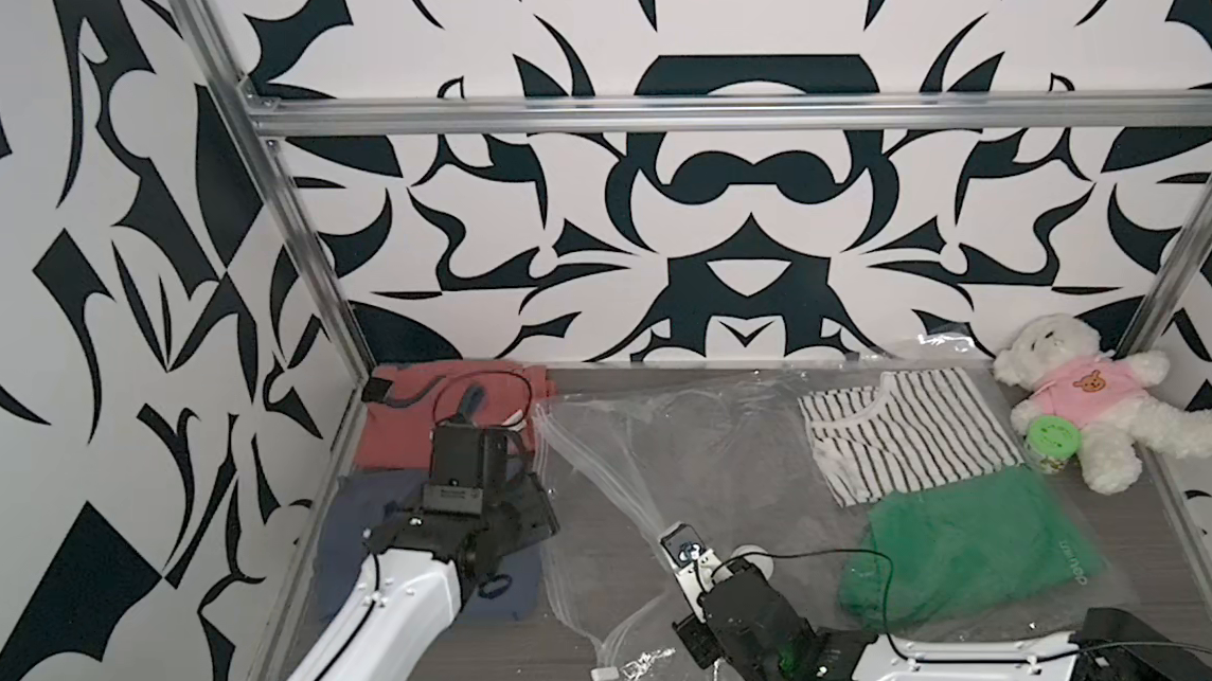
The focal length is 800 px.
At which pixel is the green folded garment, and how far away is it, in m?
(1003, 541), 1.007 m
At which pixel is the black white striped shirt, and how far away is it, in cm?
(902, 432), 112.8 cm
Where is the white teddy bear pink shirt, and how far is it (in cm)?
(1068, 373), 111.7 cm
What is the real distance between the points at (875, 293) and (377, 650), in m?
0.871
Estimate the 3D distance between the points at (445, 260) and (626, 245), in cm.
25.5
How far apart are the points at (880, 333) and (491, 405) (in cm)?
59.2
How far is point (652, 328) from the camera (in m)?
1.215
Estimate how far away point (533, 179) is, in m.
1.025
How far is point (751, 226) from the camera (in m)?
1.078
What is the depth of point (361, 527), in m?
1.003
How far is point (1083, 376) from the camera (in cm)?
110.6
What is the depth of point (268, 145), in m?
0.953
